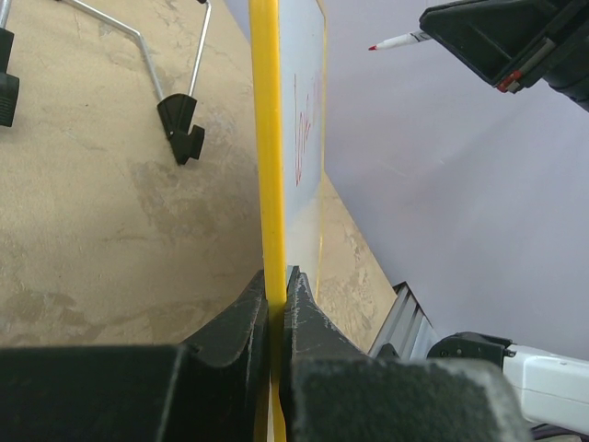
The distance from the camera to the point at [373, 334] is 492 millimeters.
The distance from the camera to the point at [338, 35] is 610 millimeters.
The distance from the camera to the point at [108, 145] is 292 millimeters.
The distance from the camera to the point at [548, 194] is 539 millimeters.
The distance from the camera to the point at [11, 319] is 188 millimeters.
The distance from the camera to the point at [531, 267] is 574 millimeters.
